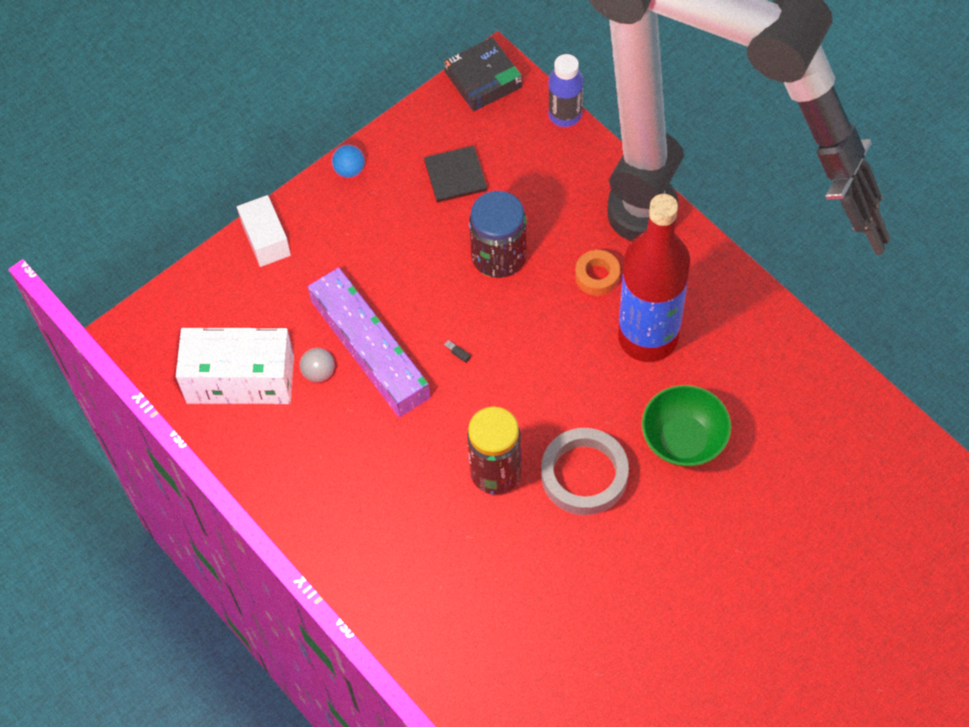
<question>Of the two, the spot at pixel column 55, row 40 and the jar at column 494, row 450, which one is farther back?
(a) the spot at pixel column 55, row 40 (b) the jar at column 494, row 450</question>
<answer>a</answer>
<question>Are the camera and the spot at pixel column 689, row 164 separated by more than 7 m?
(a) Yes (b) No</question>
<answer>b</answer>
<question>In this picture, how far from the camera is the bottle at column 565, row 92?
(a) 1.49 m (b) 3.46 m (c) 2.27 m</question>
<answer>c</answer>
